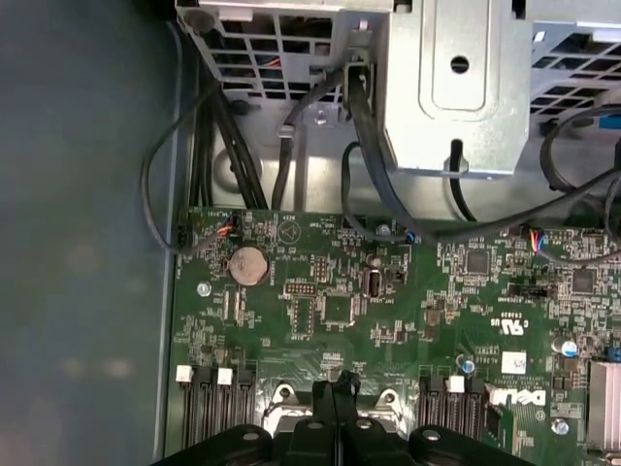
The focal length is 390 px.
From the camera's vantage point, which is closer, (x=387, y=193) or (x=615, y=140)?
(x=387, y=193)

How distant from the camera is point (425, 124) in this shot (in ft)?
0.414

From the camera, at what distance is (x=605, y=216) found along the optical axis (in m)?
0.200

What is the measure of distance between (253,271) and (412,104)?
0.116m

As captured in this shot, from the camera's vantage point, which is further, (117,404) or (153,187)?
(153,187)

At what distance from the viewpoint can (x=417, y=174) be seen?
13.3 centimetres

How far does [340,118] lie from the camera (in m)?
0.221

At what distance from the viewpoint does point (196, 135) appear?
22.2 centimetres

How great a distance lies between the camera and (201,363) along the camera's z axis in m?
0.206

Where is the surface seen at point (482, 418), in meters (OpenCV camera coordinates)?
(0.090, 0.094, 0.198)

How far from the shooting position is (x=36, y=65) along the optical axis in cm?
10.1

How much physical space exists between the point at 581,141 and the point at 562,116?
23mm

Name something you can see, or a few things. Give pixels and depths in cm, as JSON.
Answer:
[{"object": "metal drive cage", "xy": [456, 88], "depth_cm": 12.6}]

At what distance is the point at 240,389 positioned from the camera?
201mm

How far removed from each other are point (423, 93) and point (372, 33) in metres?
0.034

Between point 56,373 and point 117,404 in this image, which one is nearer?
point 56,373

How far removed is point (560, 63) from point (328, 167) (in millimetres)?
118

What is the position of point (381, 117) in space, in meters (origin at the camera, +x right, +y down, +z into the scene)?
(0.025, -0.041, 0.131)
